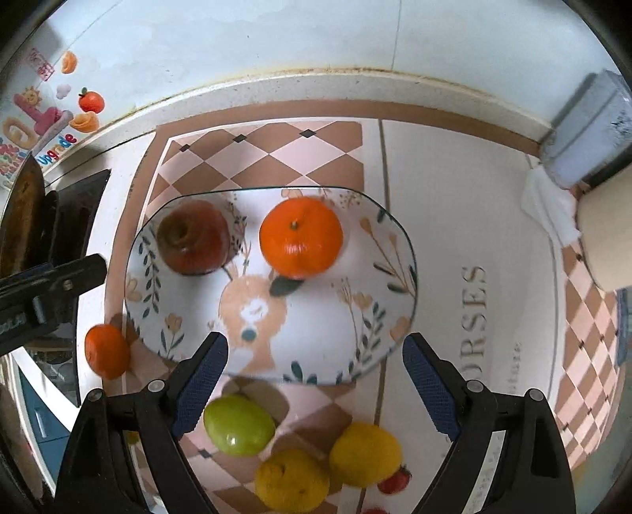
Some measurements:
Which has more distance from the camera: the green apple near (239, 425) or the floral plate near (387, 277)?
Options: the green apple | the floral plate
the floral plate
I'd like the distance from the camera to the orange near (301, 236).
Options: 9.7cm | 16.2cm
16.2cm
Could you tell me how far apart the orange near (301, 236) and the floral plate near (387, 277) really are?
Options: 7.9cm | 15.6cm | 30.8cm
7.9cm
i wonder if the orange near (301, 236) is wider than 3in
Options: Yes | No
No
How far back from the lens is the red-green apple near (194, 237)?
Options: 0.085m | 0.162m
0.162m
